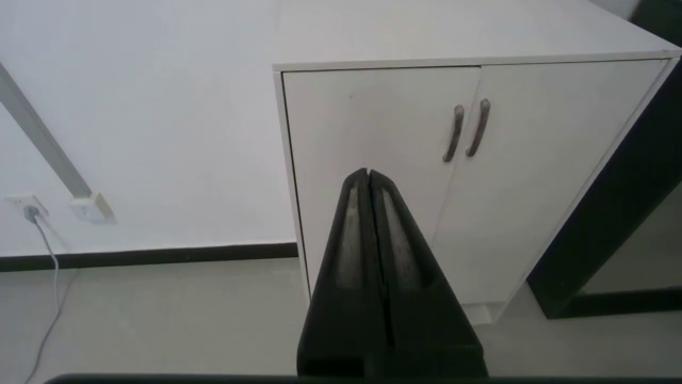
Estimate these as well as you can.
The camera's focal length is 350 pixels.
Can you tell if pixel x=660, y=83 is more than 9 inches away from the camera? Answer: Yes.
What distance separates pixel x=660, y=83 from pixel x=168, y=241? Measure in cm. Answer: 104.3 centimeters.
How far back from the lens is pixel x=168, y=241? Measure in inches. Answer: 37.7 inches.
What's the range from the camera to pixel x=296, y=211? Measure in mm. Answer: 522 millimeters.
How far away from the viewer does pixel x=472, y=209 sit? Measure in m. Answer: 0.564 meters.
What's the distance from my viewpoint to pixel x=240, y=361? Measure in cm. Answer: 84.3 centimeters.
